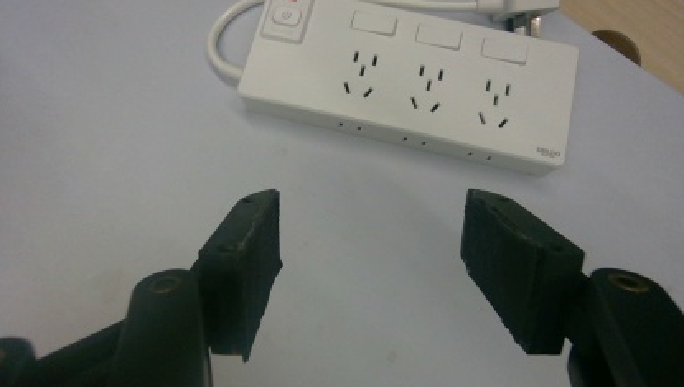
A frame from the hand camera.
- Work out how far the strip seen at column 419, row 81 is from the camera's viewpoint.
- 230 millimetres
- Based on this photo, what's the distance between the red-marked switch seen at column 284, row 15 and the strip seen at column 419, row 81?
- 101 millimetres
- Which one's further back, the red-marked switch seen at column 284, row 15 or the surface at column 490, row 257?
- The red-marked switch seen at column 284, row 15
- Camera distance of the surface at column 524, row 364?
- 219 millimetres
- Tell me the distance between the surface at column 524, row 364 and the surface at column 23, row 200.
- 346 millimetres
